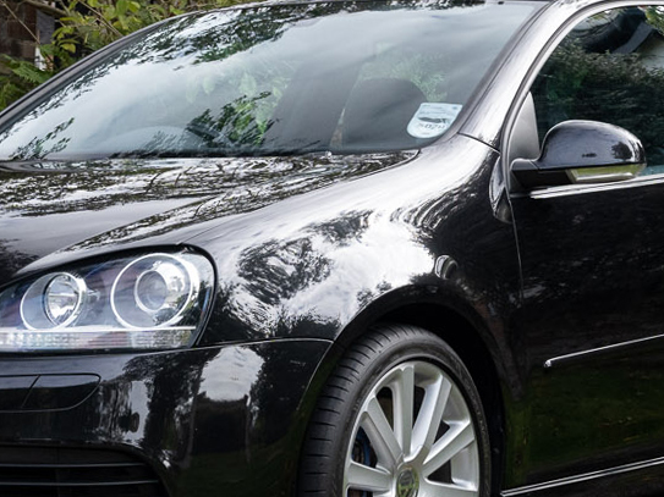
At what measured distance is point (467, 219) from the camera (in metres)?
4.69

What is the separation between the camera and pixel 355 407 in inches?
167

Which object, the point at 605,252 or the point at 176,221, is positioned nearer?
the point at 176,221

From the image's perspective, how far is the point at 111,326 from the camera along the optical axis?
4.01 m

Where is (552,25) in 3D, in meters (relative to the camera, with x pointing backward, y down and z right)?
(-5.32, -0.64, 0.63)

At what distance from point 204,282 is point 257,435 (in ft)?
1.17

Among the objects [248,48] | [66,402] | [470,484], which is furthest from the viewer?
[248,48]

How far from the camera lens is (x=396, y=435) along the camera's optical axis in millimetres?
4409

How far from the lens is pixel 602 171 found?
4.90m

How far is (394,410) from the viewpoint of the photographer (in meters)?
4.41

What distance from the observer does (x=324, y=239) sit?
4.33m

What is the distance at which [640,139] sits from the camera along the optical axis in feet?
17.7

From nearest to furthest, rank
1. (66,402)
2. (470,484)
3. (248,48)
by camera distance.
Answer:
(66,402)
(470,484)
(248,48)

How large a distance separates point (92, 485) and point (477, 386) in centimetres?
119

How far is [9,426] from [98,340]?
0.27m

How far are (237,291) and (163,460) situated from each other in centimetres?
42

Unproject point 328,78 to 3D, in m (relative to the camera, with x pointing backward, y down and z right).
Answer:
(-5.22, -0.48, -0.01)

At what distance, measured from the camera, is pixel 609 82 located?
5.46m

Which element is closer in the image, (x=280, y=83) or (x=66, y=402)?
(x=66, y=402)

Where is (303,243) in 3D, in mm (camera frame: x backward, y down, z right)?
(-4287, -11, -66)

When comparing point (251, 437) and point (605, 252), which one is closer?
point (251, 437)

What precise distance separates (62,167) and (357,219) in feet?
3.22

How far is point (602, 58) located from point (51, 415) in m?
2.28
